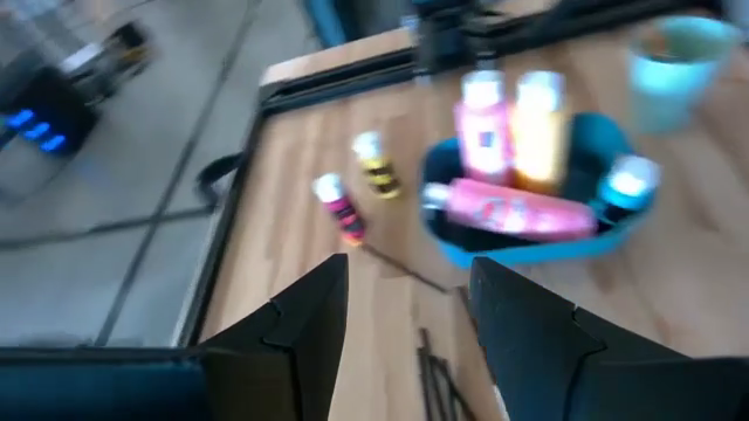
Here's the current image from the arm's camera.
Operator check: the tray @ (468, 239) left or right of TCP?
right
Where along the depth axis is the tray @ (468, 239), counting from the camera? In cm, please. Just the number.
41.2
